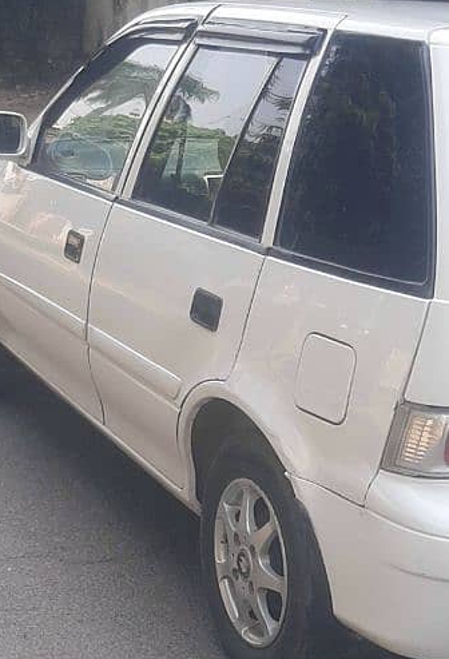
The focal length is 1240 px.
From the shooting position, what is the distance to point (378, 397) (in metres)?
2.82

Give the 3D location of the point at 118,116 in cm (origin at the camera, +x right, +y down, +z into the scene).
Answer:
(-38, -76, 442)

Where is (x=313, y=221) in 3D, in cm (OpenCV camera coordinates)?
(23, -28, 322)

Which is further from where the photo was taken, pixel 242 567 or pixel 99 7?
pixel 99 7

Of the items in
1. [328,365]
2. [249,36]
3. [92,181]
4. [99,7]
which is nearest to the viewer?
[328,365]

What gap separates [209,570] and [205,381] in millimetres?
579

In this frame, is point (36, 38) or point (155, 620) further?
point (36, 38)

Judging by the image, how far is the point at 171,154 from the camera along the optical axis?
13.1ft

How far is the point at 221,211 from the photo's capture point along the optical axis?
11.9 feet

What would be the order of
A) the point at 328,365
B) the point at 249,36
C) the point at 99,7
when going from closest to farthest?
1. the point at 328,365
2. the point at 249,36
3. the point at 99,7

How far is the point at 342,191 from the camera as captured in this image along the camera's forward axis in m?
3.14

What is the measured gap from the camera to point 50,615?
3854 millimetres

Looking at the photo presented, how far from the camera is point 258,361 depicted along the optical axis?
322cm

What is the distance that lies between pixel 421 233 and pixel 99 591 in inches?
70.1

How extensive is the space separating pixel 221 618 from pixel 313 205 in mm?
1211

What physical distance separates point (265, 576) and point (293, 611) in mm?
187

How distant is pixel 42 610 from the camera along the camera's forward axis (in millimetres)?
3886

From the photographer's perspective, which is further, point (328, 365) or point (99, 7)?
point (99, 7)

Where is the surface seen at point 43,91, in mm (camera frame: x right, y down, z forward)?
(-2582, -3391, 17650)

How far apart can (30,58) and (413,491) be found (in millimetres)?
16485

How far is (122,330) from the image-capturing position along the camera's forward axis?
156 inches

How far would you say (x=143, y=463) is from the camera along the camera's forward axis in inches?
159

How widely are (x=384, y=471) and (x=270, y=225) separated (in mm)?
843
